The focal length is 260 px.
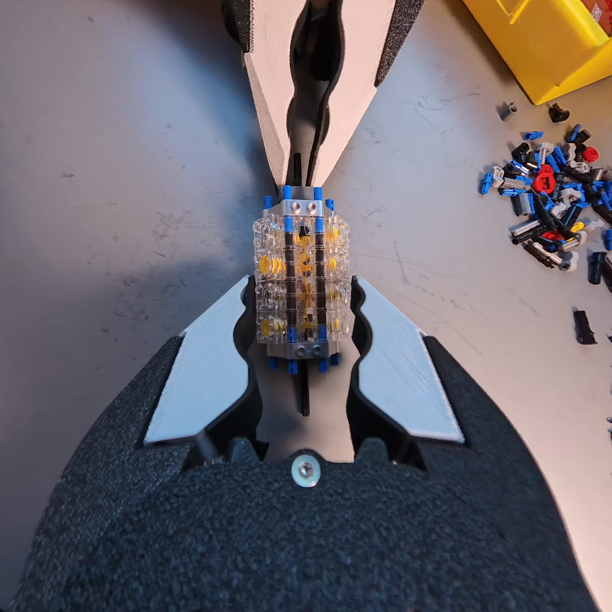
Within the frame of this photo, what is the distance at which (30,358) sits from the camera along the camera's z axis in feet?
0.446

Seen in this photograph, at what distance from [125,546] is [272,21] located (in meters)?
0.182

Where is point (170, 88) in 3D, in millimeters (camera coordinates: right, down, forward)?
(-93, -149, 176)

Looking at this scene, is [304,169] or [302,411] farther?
[304,169]

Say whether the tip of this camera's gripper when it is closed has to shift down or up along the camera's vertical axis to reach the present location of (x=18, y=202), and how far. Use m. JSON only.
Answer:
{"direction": "up", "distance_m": 0.046}

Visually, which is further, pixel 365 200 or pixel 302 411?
pixel 365 200

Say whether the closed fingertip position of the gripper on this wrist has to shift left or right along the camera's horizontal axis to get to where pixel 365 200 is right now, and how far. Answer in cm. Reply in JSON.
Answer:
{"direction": "right", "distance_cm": 4.1}

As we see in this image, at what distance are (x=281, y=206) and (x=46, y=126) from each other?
0.532 feet

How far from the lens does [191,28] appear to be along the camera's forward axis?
0.614 ft

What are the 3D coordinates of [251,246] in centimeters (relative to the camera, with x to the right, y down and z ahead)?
(-3.4, -3.8, 16.3)

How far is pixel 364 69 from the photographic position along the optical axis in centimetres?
12.7

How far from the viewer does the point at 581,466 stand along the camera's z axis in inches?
6.43

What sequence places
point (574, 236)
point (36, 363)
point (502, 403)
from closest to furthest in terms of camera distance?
1. point (36, 363)
2. point (502, 403)
3. point (574, 236)

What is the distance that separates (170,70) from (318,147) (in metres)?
0.133

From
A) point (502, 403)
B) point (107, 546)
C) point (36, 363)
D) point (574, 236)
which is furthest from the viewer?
point (574, 236)

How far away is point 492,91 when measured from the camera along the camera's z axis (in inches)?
8.39

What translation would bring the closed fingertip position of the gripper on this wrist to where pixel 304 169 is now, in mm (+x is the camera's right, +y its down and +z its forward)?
(-1, -81, 27)

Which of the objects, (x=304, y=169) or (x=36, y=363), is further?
(x=304, y=169)

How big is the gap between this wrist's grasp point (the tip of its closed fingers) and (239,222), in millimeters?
59

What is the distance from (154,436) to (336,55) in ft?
0.582

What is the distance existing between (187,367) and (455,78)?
0.291 meters

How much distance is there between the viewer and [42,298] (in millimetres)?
142

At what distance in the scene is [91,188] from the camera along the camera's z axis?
15.7cm

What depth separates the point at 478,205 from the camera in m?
0.191

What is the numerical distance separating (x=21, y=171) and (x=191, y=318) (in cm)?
13.4

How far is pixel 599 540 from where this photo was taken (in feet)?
0.511

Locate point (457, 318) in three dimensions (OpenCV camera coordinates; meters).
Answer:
(0.102, 0.008, 0.172)
